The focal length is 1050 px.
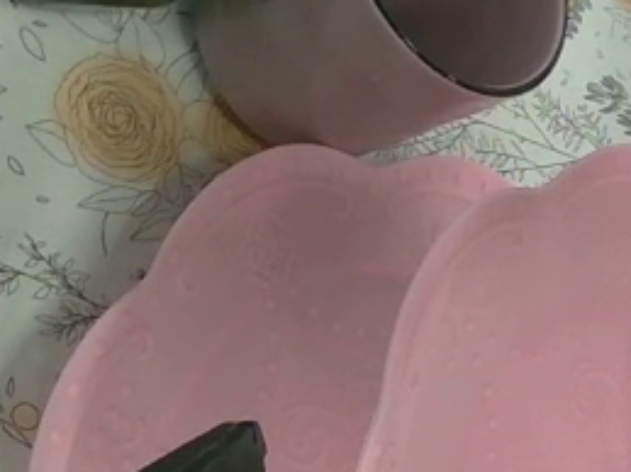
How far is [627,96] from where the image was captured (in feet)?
1.590

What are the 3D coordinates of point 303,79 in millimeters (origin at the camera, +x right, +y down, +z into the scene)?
(-2, -45, 316)

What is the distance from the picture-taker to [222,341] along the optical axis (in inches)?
12.27

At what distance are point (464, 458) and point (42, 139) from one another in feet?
0.511

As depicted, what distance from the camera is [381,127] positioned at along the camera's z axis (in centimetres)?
32.4

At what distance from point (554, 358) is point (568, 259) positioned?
0.025 meters

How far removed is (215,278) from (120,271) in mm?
27

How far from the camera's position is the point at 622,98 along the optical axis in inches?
18.91

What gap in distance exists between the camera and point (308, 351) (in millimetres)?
333

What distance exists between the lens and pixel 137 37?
0.339 m

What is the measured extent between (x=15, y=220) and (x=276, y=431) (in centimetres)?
9.3

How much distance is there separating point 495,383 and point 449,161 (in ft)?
0.478

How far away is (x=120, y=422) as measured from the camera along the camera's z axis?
285 millimetres

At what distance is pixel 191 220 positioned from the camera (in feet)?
0.995

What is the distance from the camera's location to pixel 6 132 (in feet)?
1.012

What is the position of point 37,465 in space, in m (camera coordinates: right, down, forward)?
(-0.065, 0.056, 0.267)

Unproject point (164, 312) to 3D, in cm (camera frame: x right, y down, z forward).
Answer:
(-3.9, 2.1, 29.7)
